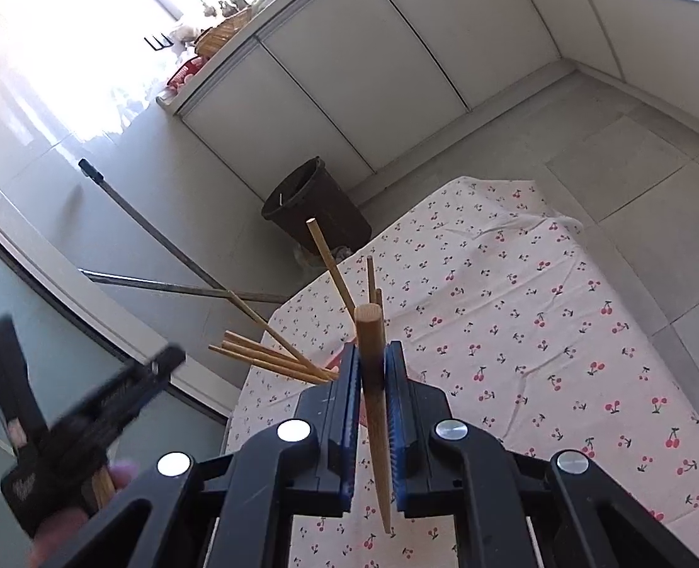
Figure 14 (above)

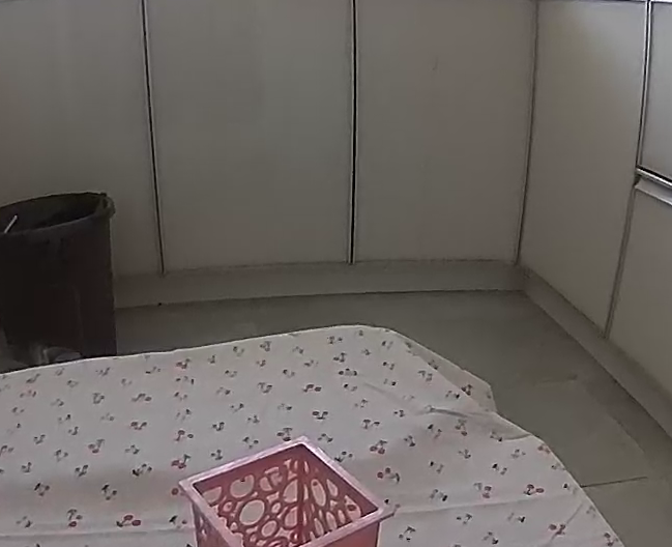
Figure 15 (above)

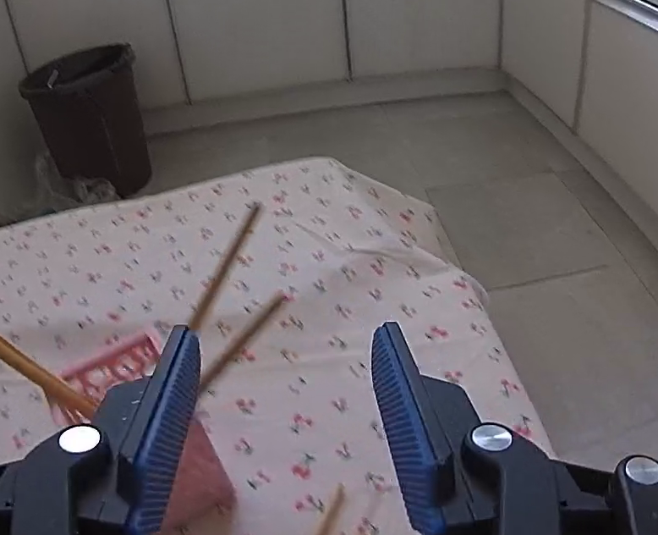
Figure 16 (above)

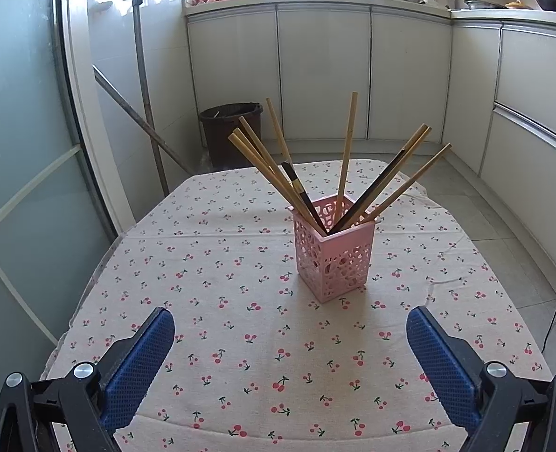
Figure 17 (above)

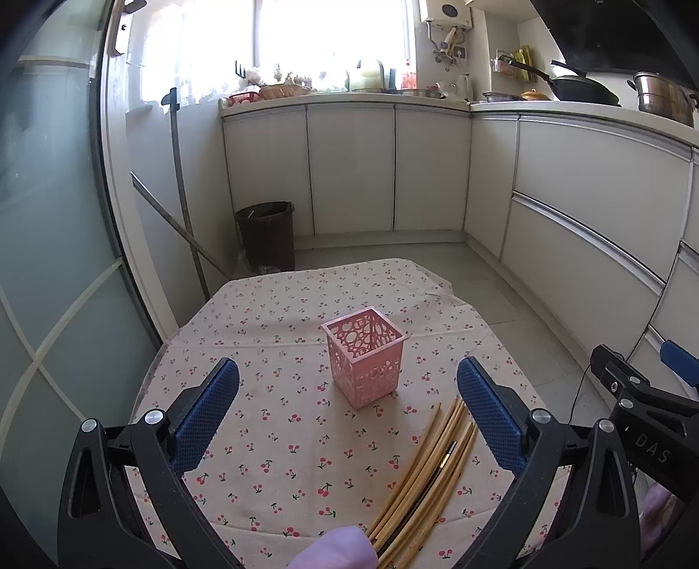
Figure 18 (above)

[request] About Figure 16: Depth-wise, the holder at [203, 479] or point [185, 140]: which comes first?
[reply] The holder at [203, 479].
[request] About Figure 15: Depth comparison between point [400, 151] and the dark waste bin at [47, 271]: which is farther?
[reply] Point [400, 151].
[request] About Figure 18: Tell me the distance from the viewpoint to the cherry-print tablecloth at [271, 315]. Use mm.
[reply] 500 mm.
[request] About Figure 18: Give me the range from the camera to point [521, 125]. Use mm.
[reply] 726 mm.
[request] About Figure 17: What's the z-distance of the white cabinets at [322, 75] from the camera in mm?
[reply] 1133 mm.
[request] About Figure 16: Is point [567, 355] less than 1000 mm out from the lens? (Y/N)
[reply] Y.
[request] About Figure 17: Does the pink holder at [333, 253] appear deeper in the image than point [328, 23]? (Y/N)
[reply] N.
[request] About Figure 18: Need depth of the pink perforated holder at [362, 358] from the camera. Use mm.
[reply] 277 mm.
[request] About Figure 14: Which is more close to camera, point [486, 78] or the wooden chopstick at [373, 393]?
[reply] The wooden chopstick at [373, 393].
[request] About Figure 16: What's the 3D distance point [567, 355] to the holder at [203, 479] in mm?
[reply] 574 mm.
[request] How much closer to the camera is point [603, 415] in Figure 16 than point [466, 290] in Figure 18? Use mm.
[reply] 433 mm.
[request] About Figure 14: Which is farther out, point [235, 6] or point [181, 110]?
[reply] Point [235, 6].
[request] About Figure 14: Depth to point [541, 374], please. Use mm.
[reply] 340 mm.
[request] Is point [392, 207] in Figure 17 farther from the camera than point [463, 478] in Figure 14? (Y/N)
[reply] Y.
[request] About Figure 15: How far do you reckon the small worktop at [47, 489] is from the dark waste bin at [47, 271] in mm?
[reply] 634 mm.
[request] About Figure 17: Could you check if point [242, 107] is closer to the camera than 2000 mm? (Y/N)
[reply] Y.
